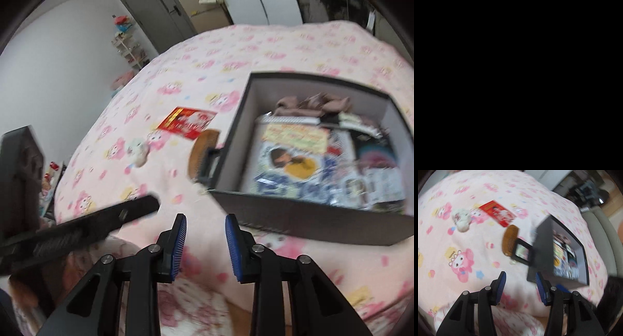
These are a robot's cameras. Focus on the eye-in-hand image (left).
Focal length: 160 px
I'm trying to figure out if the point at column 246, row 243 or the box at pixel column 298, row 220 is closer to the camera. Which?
The point at column 246, row 243.
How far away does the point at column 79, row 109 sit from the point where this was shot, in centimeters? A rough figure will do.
140 cm.
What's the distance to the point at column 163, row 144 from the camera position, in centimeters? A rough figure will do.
37 cm.
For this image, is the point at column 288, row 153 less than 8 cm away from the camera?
No.
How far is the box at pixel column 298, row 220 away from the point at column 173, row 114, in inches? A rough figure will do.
15 in.
